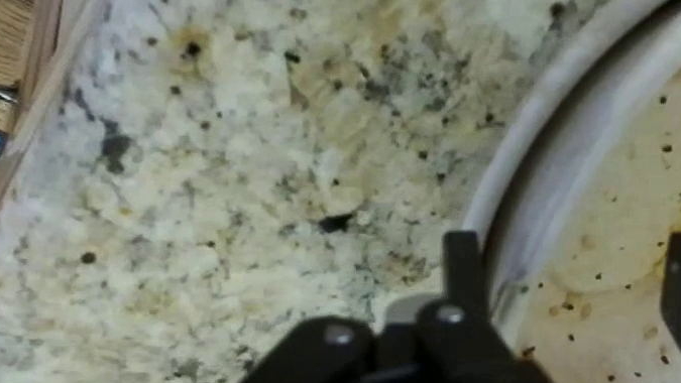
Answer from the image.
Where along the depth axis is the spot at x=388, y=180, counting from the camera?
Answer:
About 23.6 cm.
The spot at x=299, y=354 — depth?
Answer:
About 11.4 cm.
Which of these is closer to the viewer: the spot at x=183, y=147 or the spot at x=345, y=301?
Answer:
The spot at x=183, y=147.
